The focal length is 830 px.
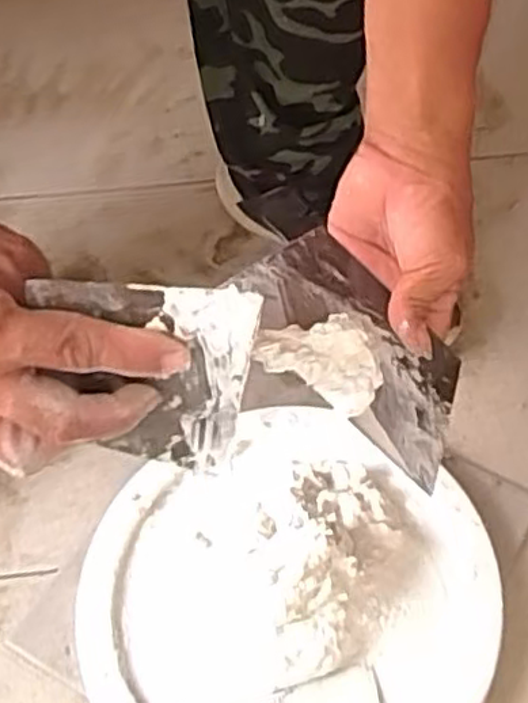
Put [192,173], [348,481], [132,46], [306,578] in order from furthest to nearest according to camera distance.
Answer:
[132,46]
[192,173]
[348,481]
[306,578]

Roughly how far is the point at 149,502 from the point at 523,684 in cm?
30.9

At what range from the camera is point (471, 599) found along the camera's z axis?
59.1 centimetres

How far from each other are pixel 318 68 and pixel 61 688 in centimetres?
49.2

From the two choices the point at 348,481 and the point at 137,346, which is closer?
the point at 137,346

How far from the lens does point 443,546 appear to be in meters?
0.62

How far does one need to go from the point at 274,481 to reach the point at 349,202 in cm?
26.7

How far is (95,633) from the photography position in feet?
1.96

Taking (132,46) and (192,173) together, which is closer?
(192,173)

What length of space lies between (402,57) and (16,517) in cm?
47.2

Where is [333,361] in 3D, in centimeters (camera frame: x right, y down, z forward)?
(3.5, 0.5, 40.9)

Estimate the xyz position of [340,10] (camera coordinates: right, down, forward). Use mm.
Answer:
(53, -234, 573)

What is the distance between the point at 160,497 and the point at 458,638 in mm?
248

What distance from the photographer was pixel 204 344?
1.180 ft

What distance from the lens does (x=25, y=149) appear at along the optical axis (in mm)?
923

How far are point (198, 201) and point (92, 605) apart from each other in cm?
42.1

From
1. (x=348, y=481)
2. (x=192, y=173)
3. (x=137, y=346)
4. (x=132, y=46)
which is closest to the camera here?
(x=137, y=346)

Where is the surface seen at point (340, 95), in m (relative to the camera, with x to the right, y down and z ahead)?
(0.061, -0.202, 0.658)

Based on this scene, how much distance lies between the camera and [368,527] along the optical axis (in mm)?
609

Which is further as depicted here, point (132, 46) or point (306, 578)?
point (132, 46)

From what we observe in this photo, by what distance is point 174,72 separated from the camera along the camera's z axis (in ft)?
3.33

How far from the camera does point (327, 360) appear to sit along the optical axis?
0.41m

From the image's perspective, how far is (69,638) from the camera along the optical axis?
616 millimetres
